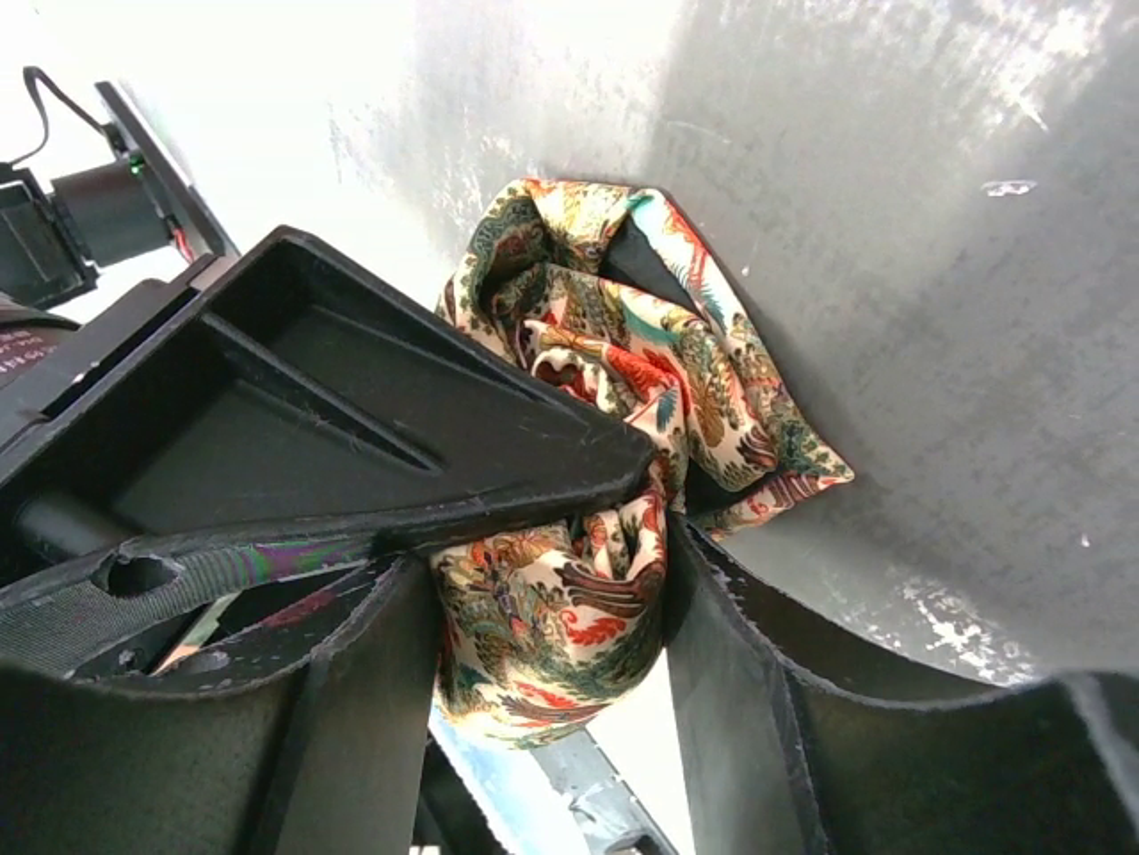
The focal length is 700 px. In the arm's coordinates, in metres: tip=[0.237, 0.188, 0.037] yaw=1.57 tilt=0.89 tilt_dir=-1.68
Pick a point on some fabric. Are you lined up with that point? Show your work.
Fabric: at (552, 606)
Where the gripper would land if lowered vertically: (639, 471)
Error right in the picture ≈ 0.026 m (measured parallel to the ground, though from here the point appears left of the landing spot)
Error up in the picture ≈ 0.024 m (measured parallel to the ground, though from here the point appears below the landing spot)
Picture right, in the arm's axes = (cos(yaw), sin(yaw)) = (cos(1.57), sin(1.57)) = (0.001, 1.000)
Picture up, in the arm's axes = (-sin(yaw), cos(yaw)) = (-1.000, 0.001)
Move = error right × picture right + error up × picture up = 0.026 × (0.001, 1.000) + 0.024 × (-1.000, 0.001) = (-0.024, 0.026) m
New position = tip + move = (0.237, 0.188) + (-0.024, 0.026) = (0.213, 0.214) m
Distance to move = √((-0.024)² + 0.026²) = 0.035 m
Lined up (within 0.02 m)? 0.035 ≥ 0.02, so no
